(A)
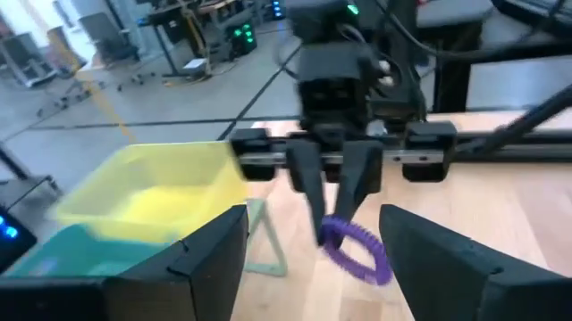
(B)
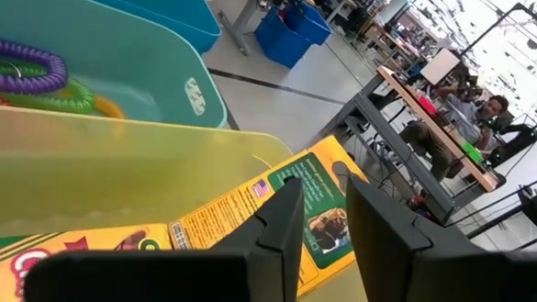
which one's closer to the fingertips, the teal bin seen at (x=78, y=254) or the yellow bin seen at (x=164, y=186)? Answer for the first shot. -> The teal bin.
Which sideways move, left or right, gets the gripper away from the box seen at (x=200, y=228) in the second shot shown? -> Right.
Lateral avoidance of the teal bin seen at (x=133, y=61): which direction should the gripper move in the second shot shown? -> Right.
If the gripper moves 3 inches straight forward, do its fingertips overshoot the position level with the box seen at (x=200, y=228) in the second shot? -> Yes.
